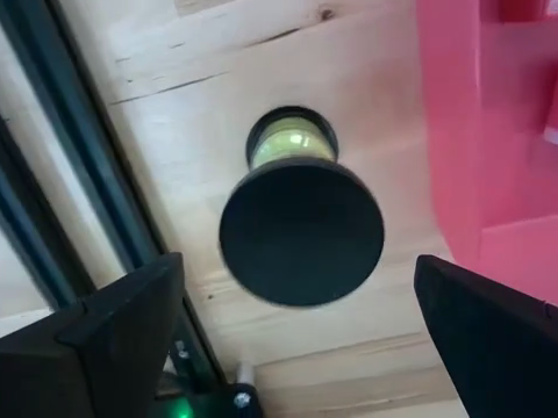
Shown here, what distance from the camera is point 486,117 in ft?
0.61

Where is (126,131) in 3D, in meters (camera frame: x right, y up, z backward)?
(-0.079, 0.040, -0.191)

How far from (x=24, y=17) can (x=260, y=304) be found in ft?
0.62

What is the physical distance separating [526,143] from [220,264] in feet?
0.57

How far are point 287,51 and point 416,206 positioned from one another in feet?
0.34

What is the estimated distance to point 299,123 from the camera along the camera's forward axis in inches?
6.88

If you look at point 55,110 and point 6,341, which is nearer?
point 6,341

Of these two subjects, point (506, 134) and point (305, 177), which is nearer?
point (305, 177)

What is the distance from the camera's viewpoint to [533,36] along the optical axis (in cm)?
17.1

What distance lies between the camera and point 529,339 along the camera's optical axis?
0.07 metres

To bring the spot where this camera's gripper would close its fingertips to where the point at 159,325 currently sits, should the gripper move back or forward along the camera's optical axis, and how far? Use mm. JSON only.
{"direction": "back", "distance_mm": 24}

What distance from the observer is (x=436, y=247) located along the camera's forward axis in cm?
21.8

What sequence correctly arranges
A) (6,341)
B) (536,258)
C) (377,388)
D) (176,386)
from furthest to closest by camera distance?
(377,388) > (176,386) > (536,258) > (6,341)

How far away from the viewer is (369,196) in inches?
3.90

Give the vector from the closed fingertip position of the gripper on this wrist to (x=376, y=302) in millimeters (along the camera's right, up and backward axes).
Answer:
(54, -38, -124)

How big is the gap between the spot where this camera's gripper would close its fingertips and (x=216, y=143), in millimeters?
107

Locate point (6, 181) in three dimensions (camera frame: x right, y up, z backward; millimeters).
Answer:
(-137, 14, -183)

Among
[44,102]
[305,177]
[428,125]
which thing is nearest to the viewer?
[305,177]

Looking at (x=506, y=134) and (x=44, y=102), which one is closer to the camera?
(x=44, y=102)

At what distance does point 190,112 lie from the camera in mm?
187

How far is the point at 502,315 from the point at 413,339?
188 mm

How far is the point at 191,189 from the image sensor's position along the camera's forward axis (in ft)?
0.67

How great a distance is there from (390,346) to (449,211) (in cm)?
10.0

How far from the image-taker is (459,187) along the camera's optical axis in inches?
7.92

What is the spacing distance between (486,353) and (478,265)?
6.33 inches

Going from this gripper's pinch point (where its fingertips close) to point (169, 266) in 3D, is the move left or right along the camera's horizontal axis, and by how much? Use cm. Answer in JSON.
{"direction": "left", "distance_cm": 3.4}

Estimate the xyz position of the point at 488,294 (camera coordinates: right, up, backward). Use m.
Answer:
(0.044, -0.018, -0.080)
